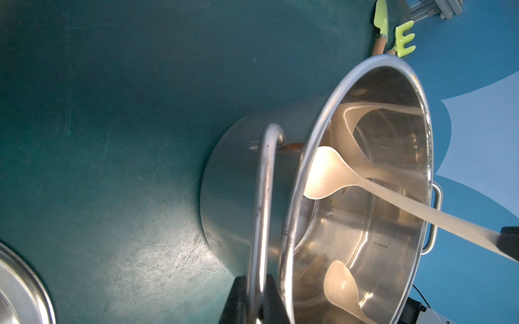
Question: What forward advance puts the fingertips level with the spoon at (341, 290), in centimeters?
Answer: 8.9 centimeters in the pointing direction.

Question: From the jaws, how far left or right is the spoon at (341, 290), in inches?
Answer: Best guess: 4.6 inches to the right.

